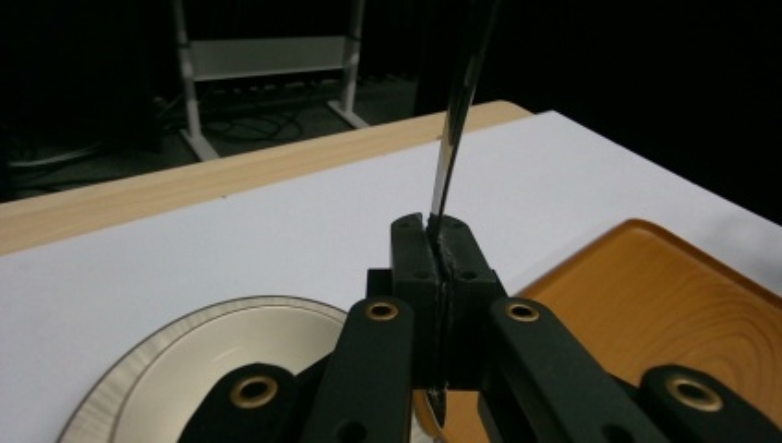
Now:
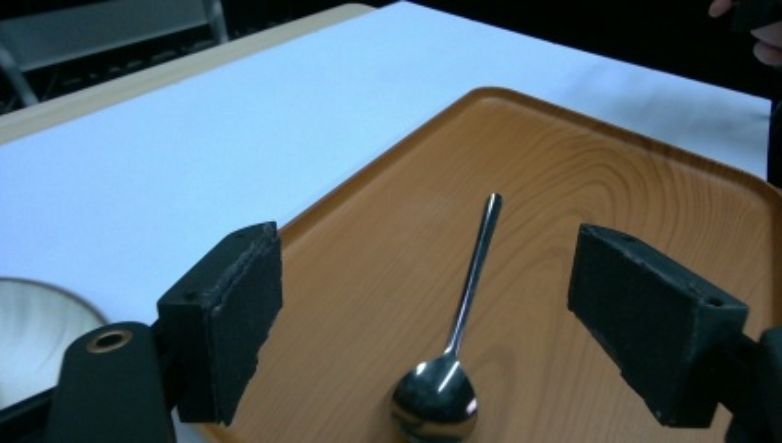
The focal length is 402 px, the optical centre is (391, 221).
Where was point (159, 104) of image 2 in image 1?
[374, 172]
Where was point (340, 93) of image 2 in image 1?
[512, 194]
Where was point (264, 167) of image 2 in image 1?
hidden
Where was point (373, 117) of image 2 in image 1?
[541, 223]
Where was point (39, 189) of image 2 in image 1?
[303, 227]
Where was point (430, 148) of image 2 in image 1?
[593, 266]
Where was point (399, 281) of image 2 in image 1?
hidden
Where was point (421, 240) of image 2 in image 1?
[594, 349]
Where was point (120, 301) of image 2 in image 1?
hidden
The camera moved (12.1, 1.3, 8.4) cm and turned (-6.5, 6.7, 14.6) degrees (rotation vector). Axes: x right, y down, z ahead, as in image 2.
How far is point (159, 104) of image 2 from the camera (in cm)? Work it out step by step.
Match in image 1: (374, 172)
Lens distortion: small
With the camera's turn undone = (374, 172) rotated by (6.5, -6.7, -14.6) degrees = (308, 137)
Disparity in x = 308 − 159 = 149 px
Pixels from centre = 308 − 391 = -83 px
Depth = (focal length × move right − pixels from centre × move ahead) ÷ disparity = (402 × 12.1 − (-83) × 8.4) ÷ 149 = (4864.2 − (-697.2)) ÷ 149 = 5561.4 ÷ 149 = 37.3 cm
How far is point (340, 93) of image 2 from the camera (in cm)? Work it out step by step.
Match in image 1: (512, 194)
Lens distortion: small
With the camera's turn undone = (512, 194) rotated by (6.5, -6.7, -14.6) degrees = (448, 126)
Disparity in x = 448 − 340 = 108 px
Pixels from centre = 448 − 391 = 57 px
Depth = (focal length × move right − pixels from centre × move ahead) ÷ disparity = (402 × 12.1 − 57 × 8.4) ÷ 108 = (4864.2 − 478.8) ÷ 108 = 4385.4 ÷ 108 = 40.6 cm
